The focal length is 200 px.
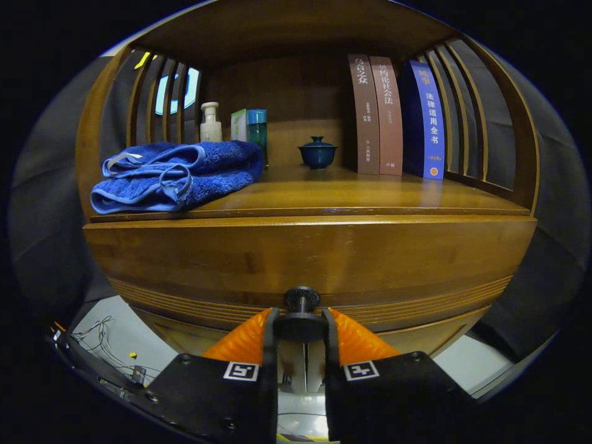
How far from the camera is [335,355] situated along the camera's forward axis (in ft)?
0.247

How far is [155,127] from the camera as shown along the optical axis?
25.6 centimetres

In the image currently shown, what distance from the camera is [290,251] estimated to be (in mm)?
123

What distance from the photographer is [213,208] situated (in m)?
0.142

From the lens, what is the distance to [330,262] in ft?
0.406

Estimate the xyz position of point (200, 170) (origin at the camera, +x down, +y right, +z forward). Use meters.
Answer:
(-0.052, -0.083, 0.156)

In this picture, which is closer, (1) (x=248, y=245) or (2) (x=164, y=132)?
(1) (x=248, y=245)

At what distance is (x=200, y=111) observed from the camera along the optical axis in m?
0.386

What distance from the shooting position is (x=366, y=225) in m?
0.114

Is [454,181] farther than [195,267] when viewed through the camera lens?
Yes

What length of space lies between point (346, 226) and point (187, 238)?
0.106 metres

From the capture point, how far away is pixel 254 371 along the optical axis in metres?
0.058

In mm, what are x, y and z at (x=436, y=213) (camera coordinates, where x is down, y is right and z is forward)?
(-8, 100, 120)

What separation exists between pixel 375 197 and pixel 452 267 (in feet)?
0.300

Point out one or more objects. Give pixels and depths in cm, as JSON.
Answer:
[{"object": "white pump bottle", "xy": [209, 123], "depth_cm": 32.1}, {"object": "folded blue towel", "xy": [177, 174], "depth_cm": 13.4}, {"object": "dark round knob", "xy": [302, 299], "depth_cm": 12.6}, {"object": "countertop", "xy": [359, 194], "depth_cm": 15.9}, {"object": "small blue lidded cup", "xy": [318, 153], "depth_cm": 32.9}, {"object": "teal box", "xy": [256, 128], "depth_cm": 32.2}]

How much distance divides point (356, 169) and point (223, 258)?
0.311 meters

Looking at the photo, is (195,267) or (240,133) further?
(240,133)

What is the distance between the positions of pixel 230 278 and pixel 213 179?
0.098m
